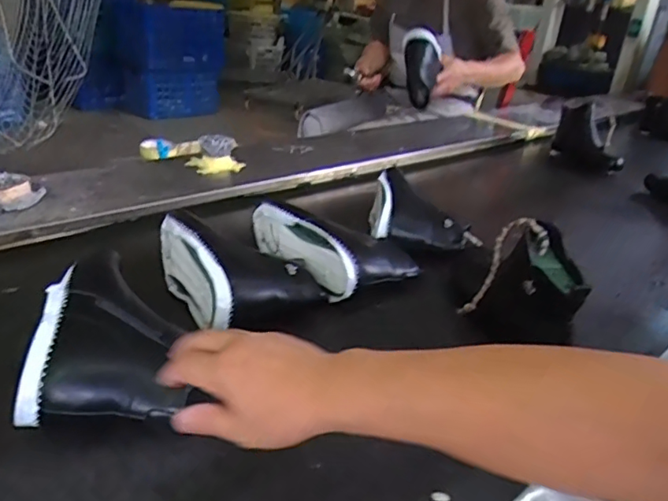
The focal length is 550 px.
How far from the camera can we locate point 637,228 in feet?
3.556

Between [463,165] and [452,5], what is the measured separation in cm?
48.7

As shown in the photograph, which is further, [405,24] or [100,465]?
[405,24]

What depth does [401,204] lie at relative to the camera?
0.878 meters

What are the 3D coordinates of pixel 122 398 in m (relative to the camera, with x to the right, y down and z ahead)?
(-0.184, 0.129, 0.481)

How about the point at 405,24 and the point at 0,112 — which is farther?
the point at 405,24

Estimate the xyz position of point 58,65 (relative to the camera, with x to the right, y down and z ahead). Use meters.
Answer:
(-0.471, -0.316, 0.947)

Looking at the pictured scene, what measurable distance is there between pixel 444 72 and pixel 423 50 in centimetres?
25.9

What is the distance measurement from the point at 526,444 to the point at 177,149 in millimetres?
1164

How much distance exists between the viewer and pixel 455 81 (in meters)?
1.601

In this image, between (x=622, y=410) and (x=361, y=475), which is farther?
(x=361, y=475)

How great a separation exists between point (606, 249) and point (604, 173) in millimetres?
506

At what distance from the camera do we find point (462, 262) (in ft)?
2.639

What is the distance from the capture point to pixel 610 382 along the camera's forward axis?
312 millimetres

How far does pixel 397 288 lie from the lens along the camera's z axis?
760 millimetres

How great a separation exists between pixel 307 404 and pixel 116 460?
0.212m

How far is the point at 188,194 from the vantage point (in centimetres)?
90.7

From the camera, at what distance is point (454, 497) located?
1.521 feet

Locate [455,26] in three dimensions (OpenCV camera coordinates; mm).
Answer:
(369, -679, 1677)

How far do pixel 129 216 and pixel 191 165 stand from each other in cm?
24.0

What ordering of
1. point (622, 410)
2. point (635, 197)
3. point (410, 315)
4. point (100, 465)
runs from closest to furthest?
point (622, 410) < point (100, 465) < point (410, 315) < point (635, 197)

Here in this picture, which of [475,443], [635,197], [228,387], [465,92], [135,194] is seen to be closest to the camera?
[475,443]

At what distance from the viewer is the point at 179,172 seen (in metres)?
1.026
